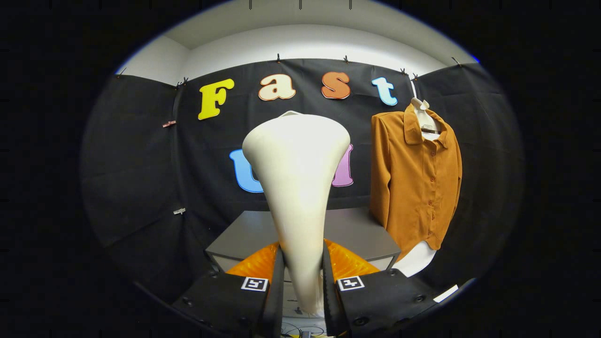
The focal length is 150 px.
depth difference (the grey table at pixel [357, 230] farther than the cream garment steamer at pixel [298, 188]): 341 mm
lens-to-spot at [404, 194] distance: 418 mm
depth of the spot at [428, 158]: 392 mm
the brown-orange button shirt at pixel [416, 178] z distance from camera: 409 mm
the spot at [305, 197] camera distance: 105 mm
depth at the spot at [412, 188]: 415 mm
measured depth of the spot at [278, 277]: 77 mm
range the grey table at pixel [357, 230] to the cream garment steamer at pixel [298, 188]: 428 mm
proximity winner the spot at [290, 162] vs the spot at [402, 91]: The spot at [290, 162]
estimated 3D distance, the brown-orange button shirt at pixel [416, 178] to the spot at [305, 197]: 477 mm
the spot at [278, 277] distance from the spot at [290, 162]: 89 mm
